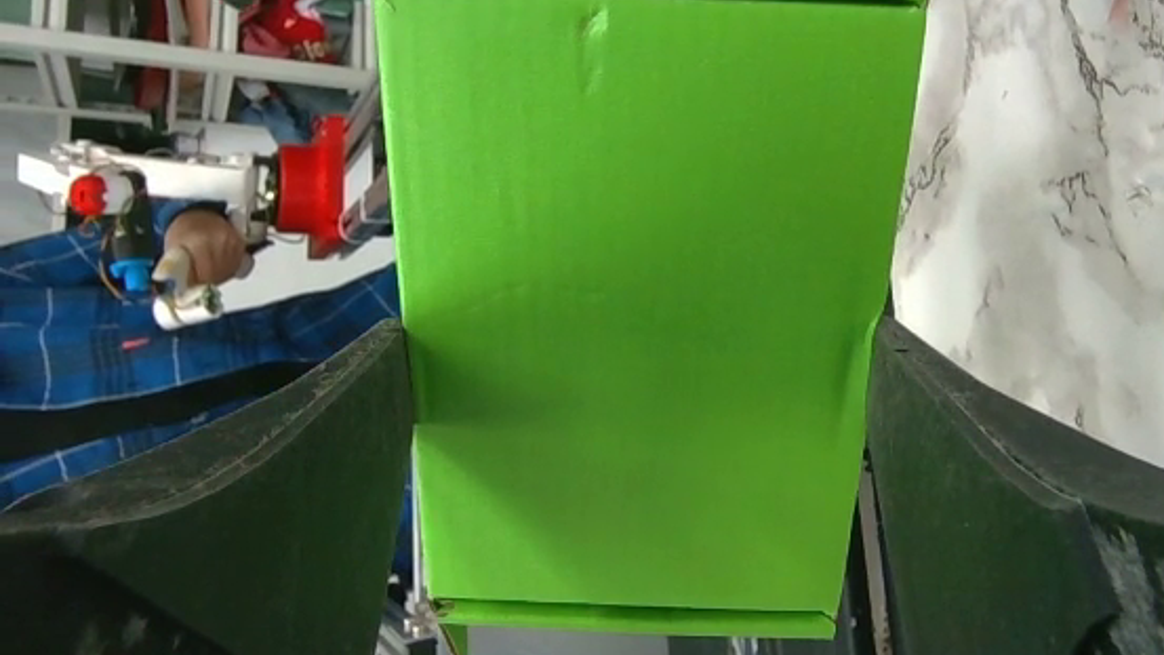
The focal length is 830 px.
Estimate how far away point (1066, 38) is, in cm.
22.1
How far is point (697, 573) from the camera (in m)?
0.157
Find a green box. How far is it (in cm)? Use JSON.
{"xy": [647, 144], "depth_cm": 12.6}
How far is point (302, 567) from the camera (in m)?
0.091
